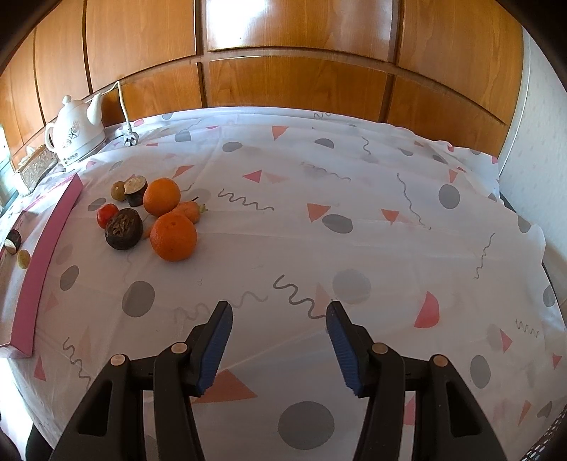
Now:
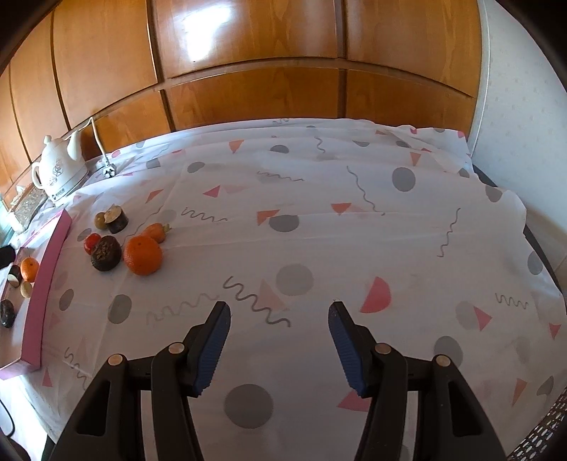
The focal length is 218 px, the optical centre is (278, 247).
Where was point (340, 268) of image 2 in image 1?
[394, 279]
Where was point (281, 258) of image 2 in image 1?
[337, 261]
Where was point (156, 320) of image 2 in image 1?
[188, 318]
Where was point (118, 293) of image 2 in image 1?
[137, 278]
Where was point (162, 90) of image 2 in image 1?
[199, 63]
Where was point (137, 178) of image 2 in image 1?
[163, 149]
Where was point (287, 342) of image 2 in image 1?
hidden
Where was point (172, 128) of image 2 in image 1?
[204, 105]
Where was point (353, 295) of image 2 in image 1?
[406, 308]
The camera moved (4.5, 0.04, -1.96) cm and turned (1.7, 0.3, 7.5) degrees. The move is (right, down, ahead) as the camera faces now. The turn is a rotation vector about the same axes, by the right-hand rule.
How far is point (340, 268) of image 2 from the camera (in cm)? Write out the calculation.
Match in image 1: (394, 279)
Lens distortion: too large to triangulate
Depth by eye ≈ 17.8 cm
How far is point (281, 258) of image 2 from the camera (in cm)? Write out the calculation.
Match in image 1: (337, 261)
Lens distortion: small
Corrected for the turn = (337, 261) rotated by (-1.7, -0.3, -7.5) degrees = (338, 260)
Disparity in x = 338 − 281 = 57 px
Pixels from centre = 338 − 278 = 60 px
Depth = (focal length × move right − pixels from centre × move ahead) ÷ disparity = (218 × 4.5 − 60 × (-1.96)) ÷ 57 = (981 − (-117.6)) ÷ 57 = 1098.6 ÷ 57 = 19.3 cm
